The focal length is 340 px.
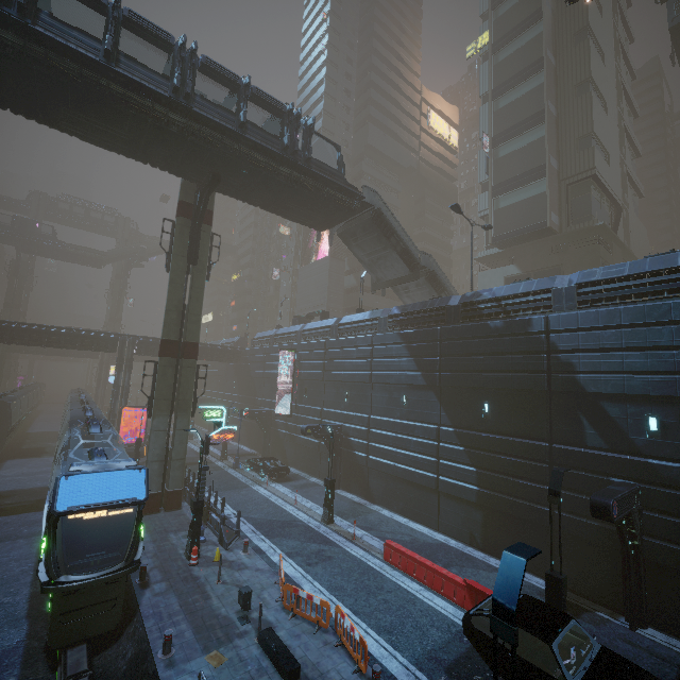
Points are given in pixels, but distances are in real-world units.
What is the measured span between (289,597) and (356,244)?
77.7 feet

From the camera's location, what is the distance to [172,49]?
16391mm

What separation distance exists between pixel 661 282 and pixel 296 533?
20402 mm

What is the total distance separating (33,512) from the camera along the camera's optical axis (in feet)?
70.9

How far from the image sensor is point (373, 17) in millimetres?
56062

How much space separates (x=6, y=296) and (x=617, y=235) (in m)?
92.3

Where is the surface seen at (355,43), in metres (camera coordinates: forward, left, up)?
(58.00, -2.63, 50.66)

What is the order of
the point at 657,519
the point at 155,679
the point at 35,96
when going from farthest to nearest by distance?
the point at 35,96, the point at 657,519, the point at 155,679

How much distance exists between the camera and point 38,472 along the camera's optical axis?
30.0 meters

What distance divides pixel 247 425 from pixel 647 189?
94.8 m

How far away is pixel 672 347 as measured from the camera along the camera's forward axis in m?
12.8

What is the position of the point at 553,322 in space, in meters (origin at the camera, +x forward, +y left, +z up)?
(15.98, -10.01, 0.82)

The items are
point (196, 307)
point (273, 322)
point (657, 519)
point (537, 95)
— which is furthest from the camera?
point (273, 322)

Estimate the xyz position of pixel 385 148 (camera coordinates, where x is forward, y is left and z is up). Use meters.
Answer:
(54.88, -7.29, 30.95)

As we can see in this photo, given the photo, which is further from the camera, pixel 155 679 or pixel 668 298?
pixel 668 298

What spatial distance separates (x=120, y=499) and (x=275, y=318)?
59.8 m

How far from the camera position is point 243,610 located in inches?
447

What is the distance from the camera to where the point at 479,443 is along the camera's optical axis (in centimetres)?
1803

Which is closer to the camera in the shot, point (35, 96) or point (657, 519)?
point (657, 519)

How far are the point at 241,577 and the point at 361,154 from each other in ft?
185

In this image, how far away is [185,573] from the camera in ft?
46.1

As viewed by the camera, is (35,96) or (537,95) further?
(537,95)

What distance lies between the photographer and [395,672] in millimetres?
9766
